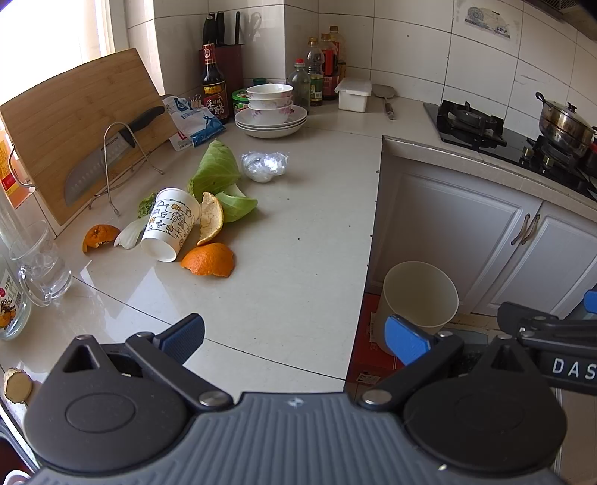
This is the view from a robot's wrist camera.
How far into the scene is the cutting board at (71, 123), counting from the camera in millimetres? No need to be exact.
About 331 mm
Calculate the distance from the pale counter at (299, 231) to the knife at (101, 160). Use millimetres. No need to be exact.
About 377 mm
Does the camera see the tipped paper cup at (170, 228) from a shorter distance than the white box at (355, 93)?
Yes
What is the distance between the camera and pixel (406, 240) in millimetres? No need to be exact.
About 946 mm
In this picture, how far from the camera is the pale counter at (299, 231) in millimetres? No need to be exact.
About 394 mm
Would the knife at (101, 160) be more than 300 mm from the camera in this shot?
Yes
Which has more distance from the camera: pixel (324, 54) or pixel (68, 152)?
Pixel (324, 54)
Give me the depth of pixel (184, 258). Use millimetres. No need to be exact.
About 342 mm
